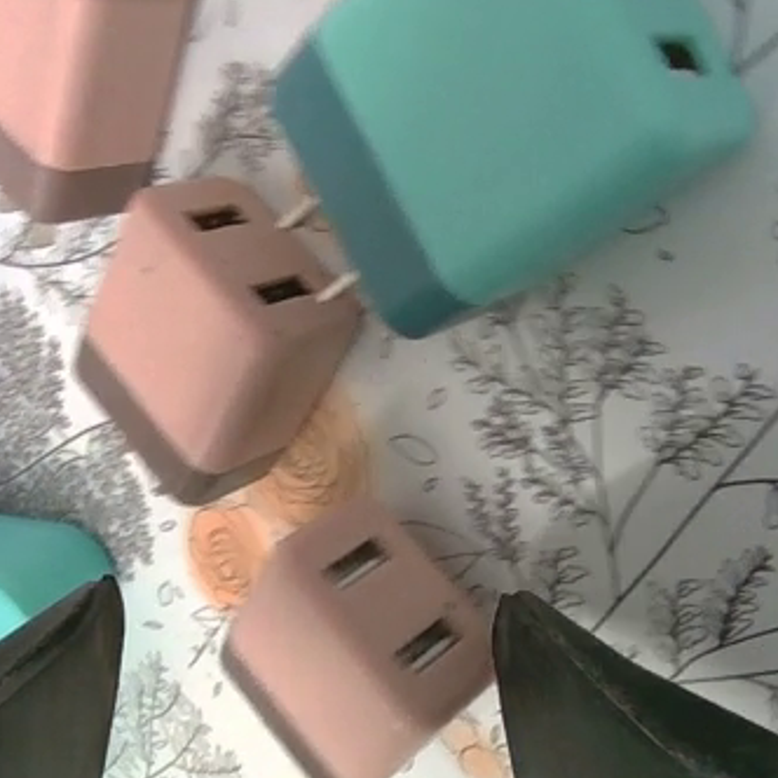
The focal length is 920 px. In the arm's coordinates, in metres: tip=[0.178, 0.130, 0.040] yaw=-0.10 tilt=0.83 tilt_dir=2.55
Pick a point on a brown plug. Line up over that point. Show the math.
Brown plug: pixel (359, 678)
Where the gripper would land: (325, 598)
Offset right in the image: about 0.011 m
Offset up in the image: about -0.008 m
Image right, in the arm's axes = (cos(yaw), sin(yaw)) = (cos(-0.10), sin(-0.10)) = (0.995, -0.100)
Image up, in the arm's axes = (-sin(yaw), cos(yaw)) = (0.100, 0.995)
Move = offset right * image right + offset up * image up = 0.011 * (0.995, -0.100) + (-0.008) * (0.100, 0.995) = (0.010, -0.009) m
Target = tip + move = (0.178, 0.130) + (0.010, -0.009) = (0.188, 0.121) m
Distance to move = sqrt(0.010^2 + (-0.009)^2) = 0.013 m
Lined up before the move (within 0.02 m)? 0.013 < 0.02, so yes
